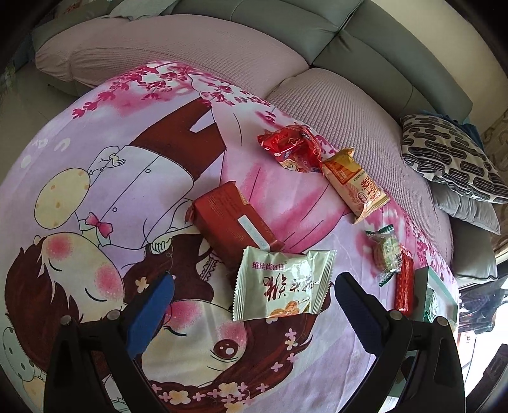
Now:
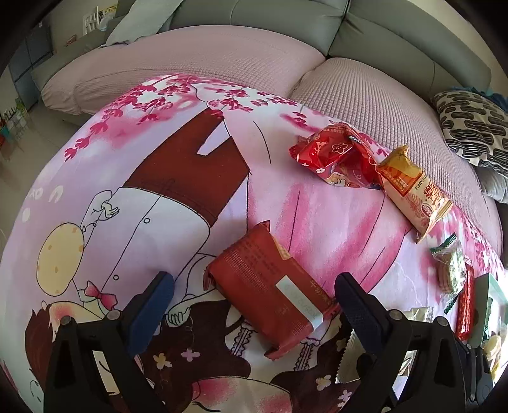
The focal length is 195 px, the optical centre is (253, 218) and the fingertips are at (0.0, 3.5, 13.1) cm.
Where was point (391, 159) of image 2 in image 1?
[338, 157]
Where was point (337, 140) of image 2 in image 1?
[293, 135]
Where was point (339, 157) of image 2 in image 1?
[292, 147]
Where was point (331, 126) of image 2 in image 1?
[291, 125]
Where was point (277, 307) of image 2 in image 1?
[237, 234]
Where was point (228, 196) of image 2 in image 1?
[208, 162]
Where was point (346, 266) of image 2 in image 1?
[290, 225]
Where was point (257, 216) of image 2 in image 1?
[227, 178]
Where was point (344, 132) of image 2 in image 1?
[299, 130]
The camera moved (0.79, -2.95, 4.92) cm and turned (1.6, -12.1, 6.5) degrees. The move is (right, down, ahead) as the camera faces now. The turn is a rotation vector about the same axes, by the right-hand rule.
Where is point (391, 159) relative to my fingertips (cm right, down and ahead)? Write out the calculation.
In image 1: (338, 157)
Lens distortion: too large to triangulate
Depth by eye: about 14.5 cm
Right of the camera: about 13.2 cm
Down from the camera: about -5.6 cm
Offset = (right, down, depth) - fingertips = (13.2, -5.6, 14.5) - (0.0, 3.5, 13.1) = (13.2, -9.1, 1.4) cm
If I closed now, would that point be between the fingertips? no
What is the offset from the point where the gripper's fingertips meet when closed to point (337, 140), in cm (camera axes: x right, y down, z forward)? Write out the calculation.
In image 1: (293, 135)
Lens distortion: too large to triangulate
Depth by eye: about 12.4 cm
Right of the camera: about 6.2 cm
Down from the camera: about -5.7 cm
Offset = (right, down, depth) - fingertips = (6.2, -5.7, 12.4) - (0.0, 3.5, 13.1) = (6.2, -9.2, -0.7) cm
If I closed now, would that point be between the fingertips? no
